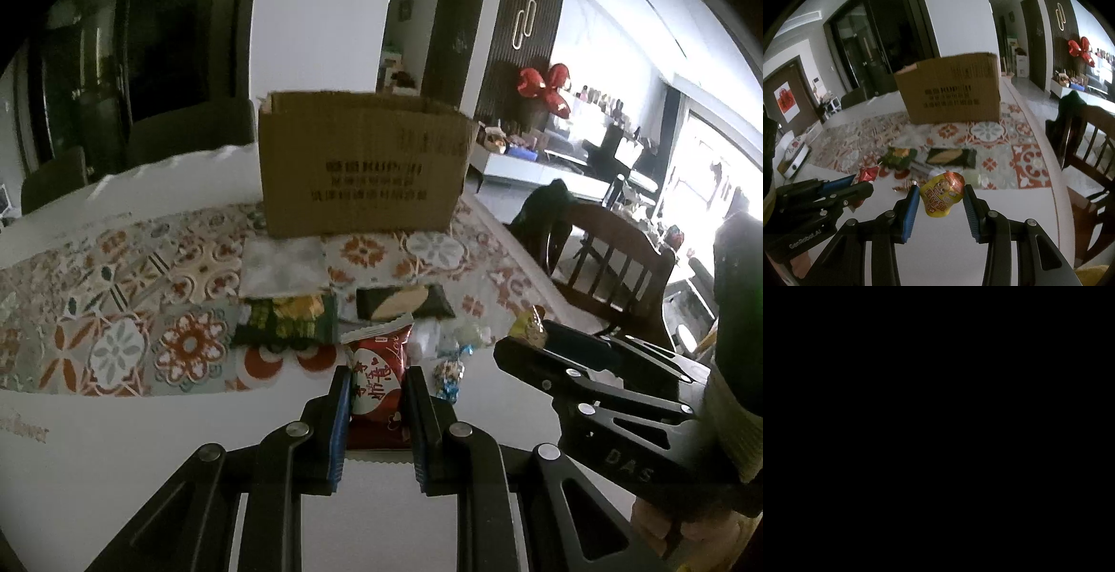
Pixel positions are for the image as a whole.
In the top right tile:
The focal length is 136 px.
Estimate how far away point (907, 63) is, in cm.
138.6
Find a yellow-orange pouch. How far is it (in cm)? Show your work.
Pixel: (942, 195)
Opposite edges: (922, 201), (963, 188)
Size in the image = √((963 - 922)² + (201 - 188)²) = 43 px
Real size ≈ 3.7 cm
Distance from the camera = focal length · real size / size in the image = 136 · 3.7 / 43 = 11.7 cm
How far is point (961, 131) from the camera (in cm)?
30.0
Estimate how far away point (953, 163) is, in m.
0.231
